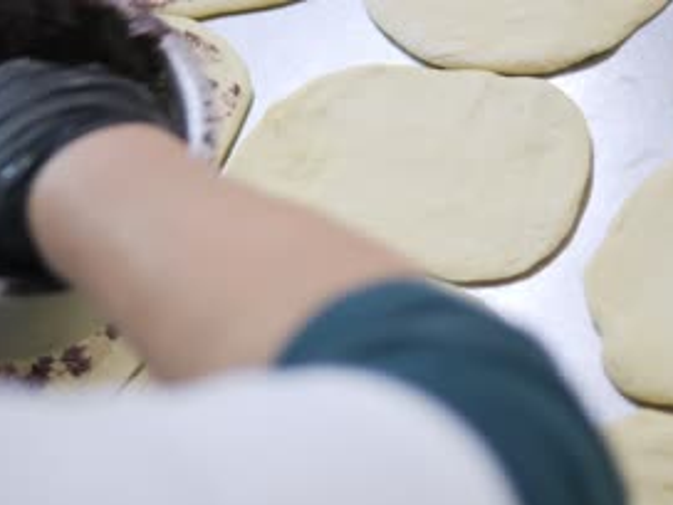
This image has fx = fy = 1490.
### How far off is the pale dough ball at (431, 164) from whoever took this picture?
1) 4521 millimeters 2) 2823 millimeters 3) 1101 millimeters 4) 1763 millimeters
3

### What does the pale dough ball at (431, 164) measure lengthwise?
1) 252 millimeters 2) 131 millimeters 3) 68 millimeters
1

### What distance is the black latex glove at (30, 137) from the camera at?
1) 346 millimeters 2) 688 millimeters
2

